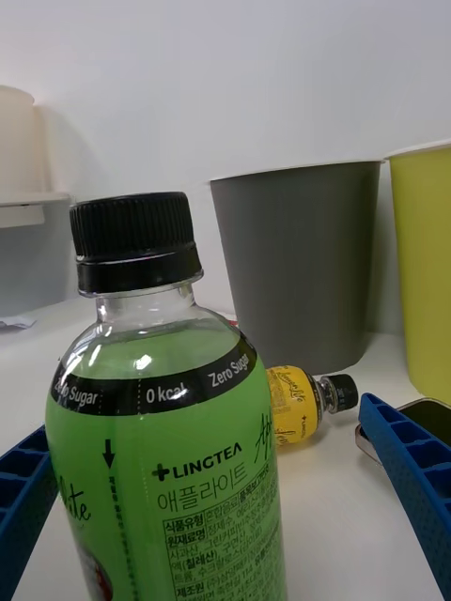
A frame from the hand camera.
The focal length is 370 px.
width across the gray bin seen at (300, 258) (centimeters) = 16.8
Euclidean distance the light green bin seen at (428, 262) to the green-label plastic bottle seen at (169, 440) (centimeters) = 29.6
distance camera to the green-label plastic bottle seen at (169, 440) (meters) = 0.097
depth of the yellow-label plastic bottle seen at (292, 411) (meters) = 0.289
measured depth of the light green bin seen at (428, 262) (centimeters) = 31.3
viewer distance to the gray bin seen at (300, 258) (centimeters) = 38.1
